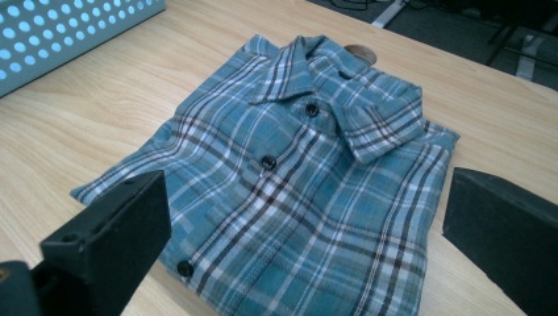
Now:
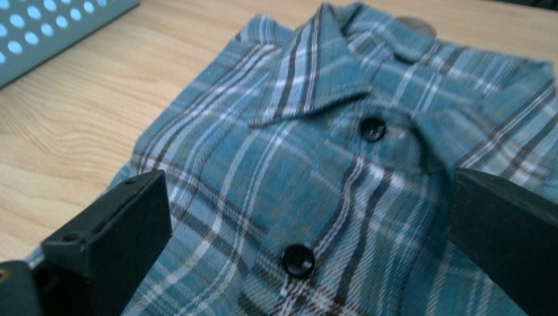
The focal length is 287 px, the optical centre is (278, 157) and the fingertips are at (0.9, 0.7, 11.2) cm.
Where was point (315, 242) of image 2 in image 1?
[277, 156]
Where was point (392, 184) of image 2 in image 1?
[319, 139]
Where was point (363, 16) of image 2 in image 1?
[325, 45]
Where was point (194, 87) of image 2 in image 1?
[213, 78]
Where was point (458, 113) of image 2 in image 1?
[361, 109]
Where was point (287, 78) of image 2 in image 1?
[272, 79]
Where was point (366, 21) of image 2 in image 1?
[325, 49]
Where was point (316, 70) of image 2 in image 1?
[288, 77]
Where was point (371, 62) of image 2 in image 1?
[324, 75]
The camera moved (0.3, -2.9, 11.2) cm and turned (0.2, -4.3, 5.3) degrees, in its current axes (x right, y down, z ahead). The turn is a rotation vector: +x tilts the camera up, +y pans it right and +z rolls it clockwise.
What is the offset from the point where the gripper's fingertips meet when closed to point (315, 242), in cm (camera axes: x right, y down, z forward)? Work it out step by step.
Same point in image 1: (277, 156)
Lens distortion: small
Corrected for the turn = (277, 156) rotated by (-0.2, 4.3, -5.3) degrees = (299, 156)
Disparity in y = 156 − 242 = -86 px
Pixels from centre = 156 − 157 = -1 px
Depth = (focal length × move down − pixels from centre × move ahead) / disparity = (287 × (-2.9) − (-1) × 11.2) / (-86) = (-832.3 − (-11.2)) / (-86) = -821.1 / (-86) = 9.5 cm
Right of the camera = (x − centre x) × depth / focal length = (315 − 278) × 9.5 / 287 = 1.2 cm
Down from the camera = (y − centre y) × depth / focal length = (242 − 157) × 9.5 / 287 = 2.8 cm
From the fingertips = (right, down, depth) − fingertips = (1.2, 2.8, 9.5) − (0.9, 0.7, 11.2) = (0.3, 2.1, -1.7) cm
If I closed now, would that point be between the fingertips? maybe
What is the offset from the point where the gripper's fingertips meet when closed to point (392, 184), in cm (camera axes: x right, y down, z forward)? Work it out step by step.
Same point in image 1: (319, 139)
Lens distortion: small
Corrected for the turn = (319, 139) rotated by (-0.2, 4.3, -5.3) degrees = (339, 135)
Disparity in x = 339 − 392 = -53 px
Pixels from centre = 339 − 278 = 61 px
Depth = (focal length × move right − pixels from centre × move ahead) / disparity = (287 × 0.3 − 61 × 11.2) / (-53) = (86.1 − 683.2) / (-53) = -597.1 / (-53) = 11.3 cm
Right of the camera = (x − centre x) × depth / focal length = (392 − 278) × 11.3 / 287 = 4.5 cm
Down from the camera = (y − centre y) × depth / focal length = (184 − 157) × 11.3 / 287 = 1.1 cm
From the fingertips = (right, down, depth) − fingertips = (4.5, 1.1, 11.3) − (0.9, 0.7, 11.2) = (3.6, 0.4, 0.1) cm
If I closed now, would that point be between the fingertips? maybe
